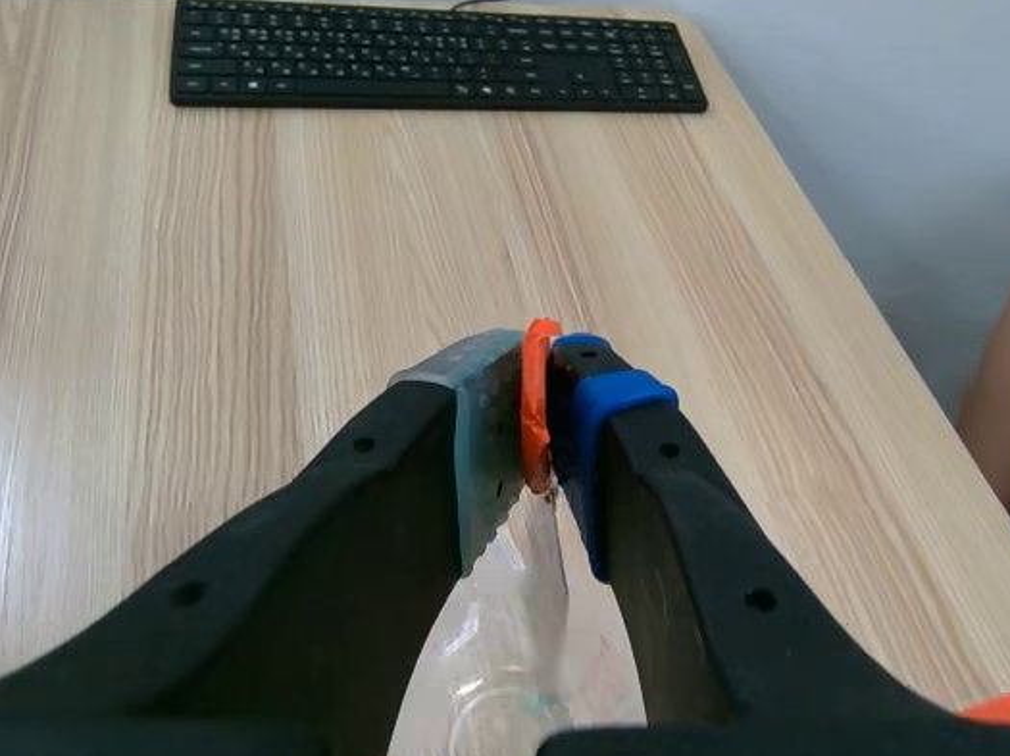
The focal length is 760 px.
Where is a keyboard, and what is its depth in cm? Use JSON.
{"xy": [243, 54], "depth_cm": 55.0}
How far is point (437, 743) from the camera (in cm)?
32.5
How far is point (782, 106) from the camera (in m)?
0.760
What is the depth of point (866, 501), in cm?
44.7
